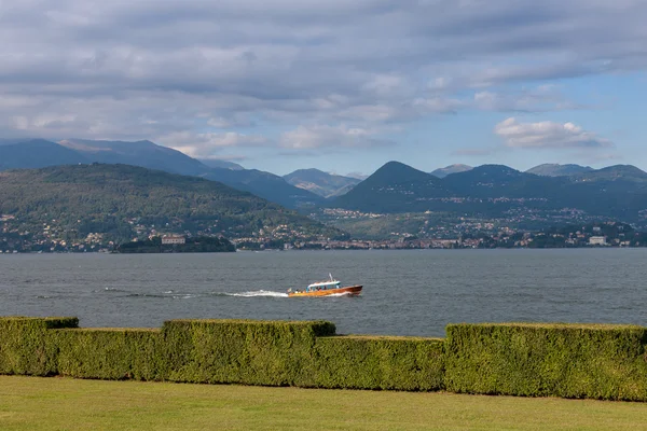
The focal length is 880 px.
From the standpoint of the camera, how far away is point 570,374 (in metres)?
19.3

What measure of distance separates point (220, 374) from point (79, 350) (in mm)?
3951

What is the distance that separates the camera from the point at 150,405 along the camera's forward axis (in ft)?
60.3

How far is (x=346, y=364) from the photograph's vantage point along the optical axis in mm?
21031

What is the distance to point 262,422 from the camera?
16.3 metres

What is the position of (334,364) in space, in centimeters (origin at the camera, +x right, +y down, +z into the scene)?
(27, 356, 2109)

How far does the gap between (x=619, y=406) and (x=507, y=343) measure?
9.22ft

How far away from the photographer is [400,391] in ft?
67.4

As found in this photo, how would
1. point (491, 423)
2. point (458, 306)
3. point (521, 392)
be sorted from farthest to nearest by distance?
1. point (458, 306)
2. point (521, 392)
3. point (491, 423)

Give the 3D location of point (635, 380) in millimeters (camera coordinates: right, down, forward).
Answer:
(6650, 3526, 18828)

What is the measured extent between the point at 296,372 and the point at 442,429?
6.49 meters

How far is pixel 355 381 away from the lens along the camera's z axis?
68.6 ft

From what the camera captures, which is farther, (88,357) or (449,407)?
(88,357)

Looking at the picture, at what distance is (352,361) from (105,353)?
659 centimetres

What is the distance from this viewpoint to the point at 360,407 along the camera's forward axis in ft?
59.5

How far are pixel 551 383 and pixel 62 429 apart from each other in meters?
10.4

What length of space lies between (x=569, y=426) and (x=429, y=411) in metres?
2.87

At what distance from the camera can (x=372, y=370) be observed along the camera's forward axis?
68.2 feet

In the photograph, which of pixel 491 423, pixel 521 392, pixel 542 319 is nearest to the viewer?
pixel 491 423

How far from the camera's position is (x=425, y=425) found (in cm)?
1603

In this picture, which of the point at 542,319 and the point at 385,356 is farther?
the point at 542,319

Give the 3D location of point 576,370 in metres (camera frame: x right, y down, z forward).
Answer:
(5.52, 3.38, 19.30)

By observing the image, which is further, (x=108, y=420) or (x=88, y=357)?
(x=88, y=357)
